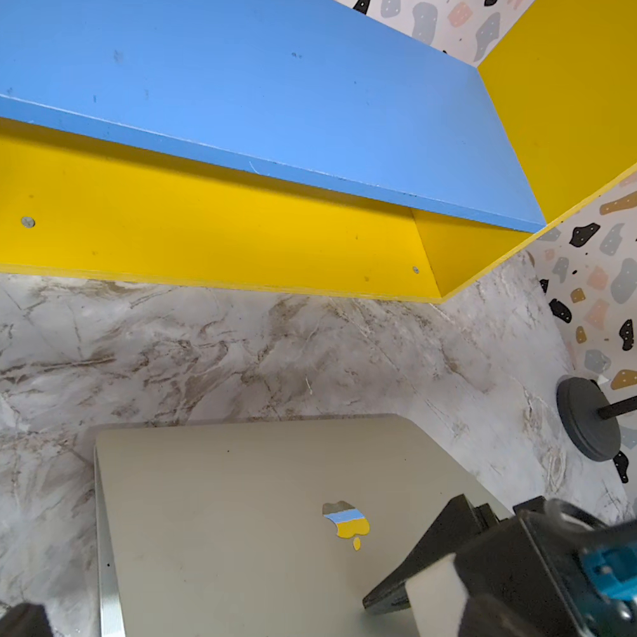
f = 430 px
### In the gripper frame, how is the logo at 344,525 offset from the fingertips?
5.5 cm right; 11.3 cm down; 14.0 cm forward.

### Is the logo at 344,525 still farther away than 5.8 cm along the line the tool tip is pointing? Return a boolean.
True

